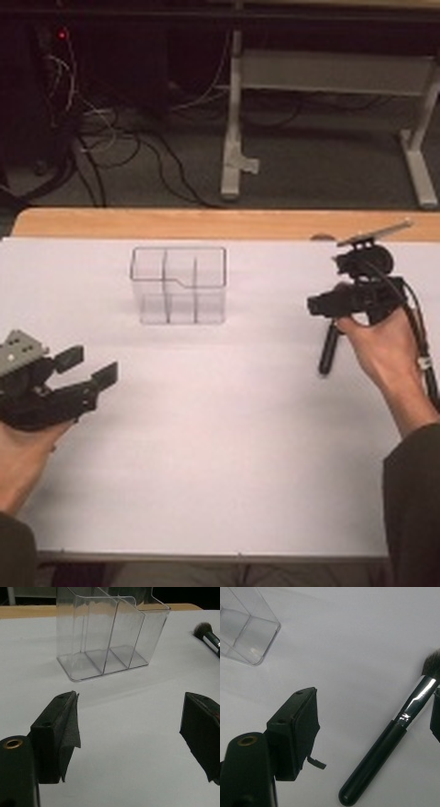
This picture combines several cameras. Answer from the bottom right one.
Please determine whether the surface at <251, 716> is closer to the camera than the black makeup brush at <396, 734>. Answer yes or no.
No.

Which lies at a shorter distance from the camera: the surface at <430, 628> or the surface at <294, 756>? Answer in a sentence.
Of the surface at <430, 628> and the surface at <294, 756>, the shallower in depth is the surface at <294, 756>.

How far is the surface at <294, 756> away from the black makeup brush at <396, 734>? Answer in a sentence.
Between the surface at <294, 756> and the black makeup brush at <396, 734>, the distance is 10.9 centimetres.

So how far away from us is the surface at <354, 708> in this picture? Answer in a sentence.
The surface at <354, 708> has a depth from the camera of 19.2 centimetres.

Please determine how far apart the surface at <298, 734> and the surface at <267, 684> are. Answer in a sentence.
In the real scene, the surface at <298, 734> and the surface at <267, 684> are separated by 15.2 centimetres, point to point.

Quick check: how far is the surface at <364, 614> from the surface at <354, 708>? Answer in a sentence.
Measured point to point, the surface at <364, 614> and the surface at <354, 708> are 11.0 centimetres apart.

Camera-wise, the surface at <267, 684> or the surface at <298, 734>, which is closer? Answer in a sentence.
Between the surface at <267, 684> and the surface at <298, 734>, the one closer to the camera is the surface at <298, 734>.

